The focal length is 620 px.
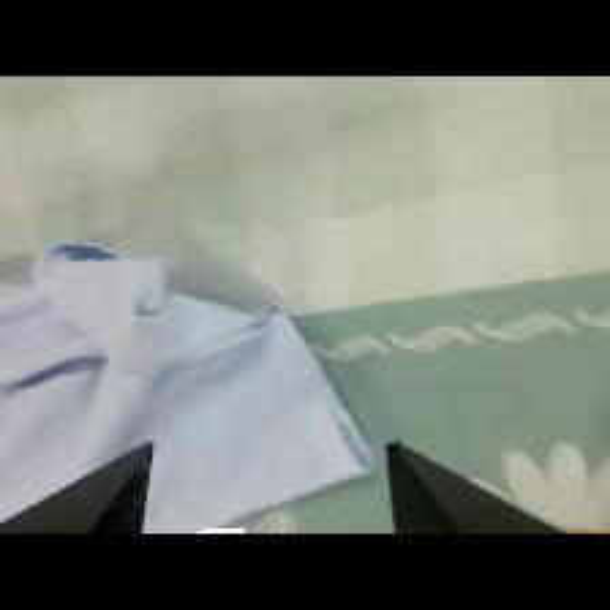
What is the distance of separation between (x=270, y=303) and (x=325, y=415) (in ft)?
0.204

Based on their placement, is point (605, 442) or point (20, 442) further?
point (20, 442)

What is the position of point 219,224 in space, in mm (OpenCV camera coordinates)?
(-22, -55, 301)

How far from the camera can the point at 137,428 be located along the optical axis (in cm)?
36.0

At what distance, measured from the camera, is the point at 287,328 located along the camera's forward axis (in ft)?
0.991

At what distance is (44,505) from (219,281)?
0.592 feet

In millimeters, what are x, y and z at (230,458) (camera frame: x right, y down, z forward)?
(-19, 66, 345)

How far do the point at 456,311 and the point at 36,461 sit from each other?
11.03 inches

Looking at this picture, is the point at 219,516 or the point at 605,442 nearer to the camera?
the point at 605,442

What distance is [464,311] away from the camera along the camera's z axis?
10.53 inches

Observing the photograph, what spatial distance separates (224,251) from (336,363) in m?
0.077

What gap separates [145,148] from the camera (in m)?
0.302

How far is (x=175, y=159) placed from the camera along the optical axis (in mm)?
298

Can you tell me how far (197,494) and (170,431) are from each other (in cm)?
4.1

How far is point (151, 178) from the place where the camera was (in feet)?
1.008

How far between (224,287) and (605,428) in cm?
18.0

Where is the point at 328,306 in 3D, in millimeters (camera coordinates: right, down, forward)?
(29, -15, 291)

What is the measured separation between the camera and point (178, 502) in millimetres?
372

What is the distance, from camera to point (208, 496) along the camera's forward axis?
36.1cm

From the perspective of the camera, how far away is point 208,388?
33.3 cm
